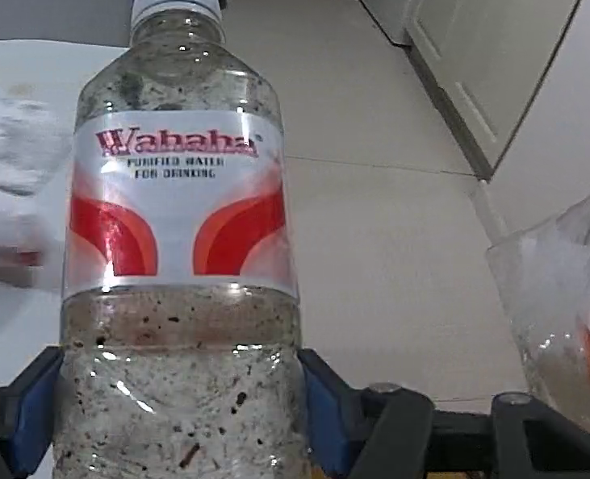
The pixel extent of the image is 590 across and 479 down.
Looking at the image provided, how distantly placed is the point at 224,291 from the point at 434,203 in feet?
5.523

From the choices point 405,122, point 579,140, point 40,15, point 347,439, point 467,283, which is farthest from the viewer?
point 405,122

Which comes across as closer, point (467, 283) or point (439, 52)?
point (467, 283)

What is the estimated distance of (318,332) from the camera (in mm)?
1330

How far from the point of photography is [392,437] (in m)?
0.091

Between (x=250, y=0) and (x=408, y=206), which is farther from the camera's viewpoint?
(x=250, y=0)

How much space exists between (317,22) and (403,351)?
5.052ft

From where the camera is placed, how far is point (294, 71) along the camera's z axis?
2.063 metres

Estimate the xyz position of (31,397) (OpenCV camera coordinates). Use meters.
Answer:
(-0.049, 0.031, 0.103)

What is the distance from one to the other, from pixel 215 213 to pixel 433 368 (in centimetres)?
129.5

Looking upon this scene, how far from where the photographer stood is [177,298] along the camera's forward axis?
0.120 meters

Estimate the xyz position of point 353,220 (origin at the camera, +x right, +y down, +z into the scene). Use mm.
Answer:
(155, -49, 1600)

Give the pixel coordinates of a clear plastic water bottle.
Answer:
(177, 246)

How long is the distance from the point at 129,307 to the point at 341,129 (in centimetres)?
180.4

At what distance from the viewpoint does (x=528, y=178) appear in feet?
5.097

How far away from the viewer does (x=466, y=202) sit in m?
1.787

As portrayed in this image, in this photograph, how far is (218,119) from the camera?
0.451ft

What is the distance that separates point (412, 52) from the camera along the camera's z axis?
232.5 cm
